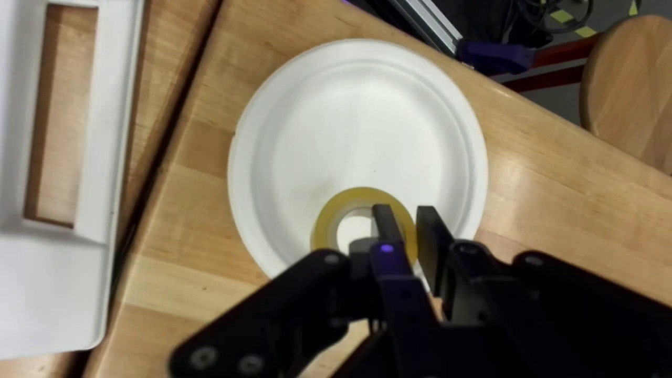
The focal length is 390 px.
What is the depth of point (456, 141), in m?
0.23
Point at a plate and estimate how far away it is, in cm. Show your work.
Location: (367, 121)
Opposite edges: (226, 174), (478, 125)
Apparent size = √((478 − 226)² + (174 − 125)²) = 257 px
Real size ≈ 15.0 cm
Depth = focal length × real size / apparent size = 390 × 15.0 / 257 = 22.8 cm
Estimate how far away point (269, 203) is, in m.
0.21
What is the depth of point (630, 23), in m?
0.76
